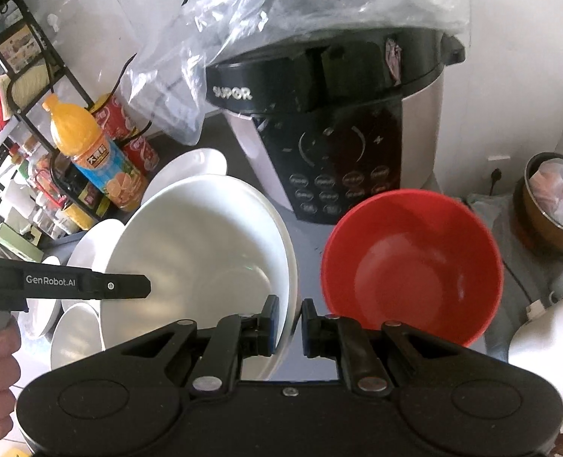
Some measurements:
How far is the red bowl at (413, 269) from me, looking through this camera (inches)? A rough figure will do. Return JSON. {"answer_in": 11}
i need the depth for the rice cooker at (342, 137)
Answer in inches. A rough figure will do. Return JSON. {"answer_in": 8}
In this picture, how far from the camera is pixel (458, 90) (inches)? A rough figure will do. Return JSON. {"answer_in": 18}
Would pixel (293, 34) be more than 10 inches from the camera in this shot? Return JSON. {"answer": false}
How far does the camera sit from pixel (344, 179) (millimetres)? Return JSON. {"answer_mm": 256}
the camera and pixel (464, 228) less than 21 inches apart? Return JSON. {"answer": true}
